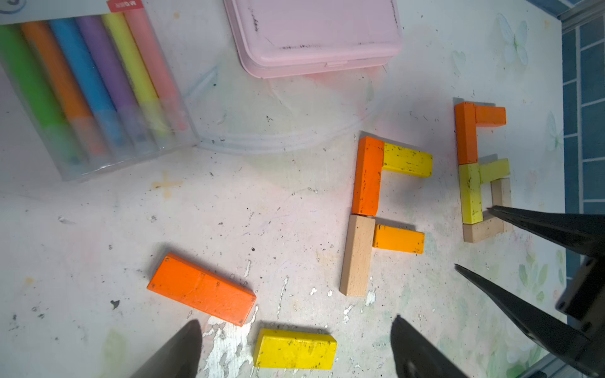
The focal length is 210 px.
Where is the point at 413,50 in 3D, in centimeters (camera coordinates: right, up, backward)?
(16.6, 19.9, -29.9)

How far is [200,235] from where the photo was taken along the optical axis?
197 mm

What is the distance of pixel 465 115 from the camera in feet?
1.068

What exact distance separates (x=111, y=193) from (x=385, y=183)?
29.0 centimetres

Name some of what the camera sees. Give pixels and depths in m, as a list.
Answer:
- tan bar (357, 255): 0.248 m
- orange bar (369, 177): 0.254 m
- loose yellow block (294, 348): 0.220 m
- yellow bar (407, 160): 0.277 m

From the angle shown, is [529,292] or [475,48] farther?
[529,292]

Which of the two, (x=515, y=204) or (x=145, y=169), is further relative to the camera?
(x=515, y=204)

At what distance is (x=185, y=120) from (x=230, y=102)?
45 mm

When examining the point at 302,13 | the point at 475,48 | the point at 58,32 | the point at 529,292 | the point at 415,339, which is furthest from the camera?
the point at 529,292

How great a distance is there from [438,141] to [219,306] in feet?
1.174

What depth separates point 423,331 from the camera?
31.3cm

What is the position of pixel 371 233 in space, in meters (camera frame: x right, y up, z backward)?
(0.091, -0.036, -0.256)

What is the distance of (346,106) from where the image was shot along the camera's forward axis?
0.840ft

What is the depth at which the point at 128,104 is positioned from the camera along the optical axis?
0.545 feet

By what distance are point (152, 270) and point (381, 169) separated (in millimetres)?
258

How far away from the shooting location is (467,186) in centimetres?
33.1

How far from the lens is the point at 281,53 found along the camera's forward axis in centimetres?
19.0

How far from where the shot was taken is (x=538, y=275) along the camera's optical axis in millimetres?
449
